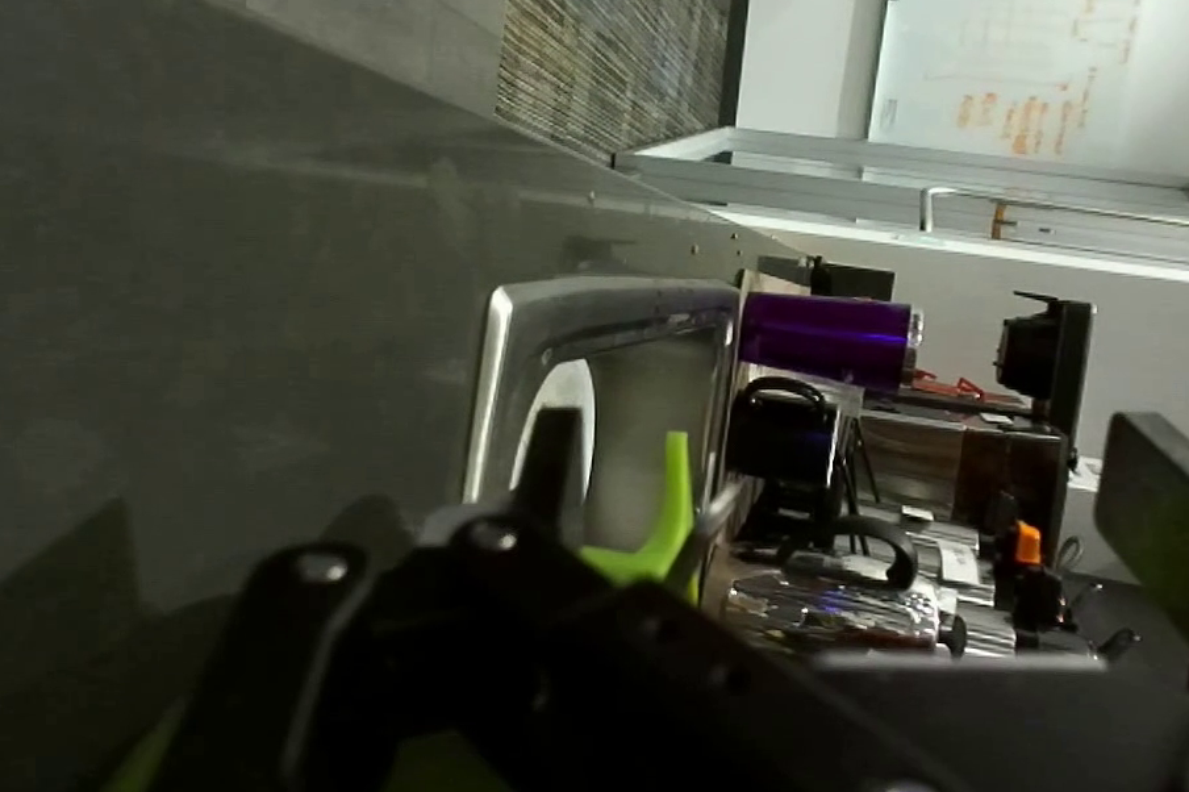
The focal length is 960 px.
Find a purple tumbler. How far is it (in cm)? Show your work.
Location: (833, 337)
Endpoints: (825, 378), (835, 297)
Apparent size = √((835 - 825)² + (378 - 297)²) = 82 px
Real size ≈ 7.5 cm
Depth = focal length × real size / apparent size = 960 × 7.5 / 82 = 87.8 cm
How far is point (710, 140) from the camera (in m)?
4.539
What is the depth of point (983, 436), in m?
1.461
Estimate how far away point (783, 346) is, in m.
0.890
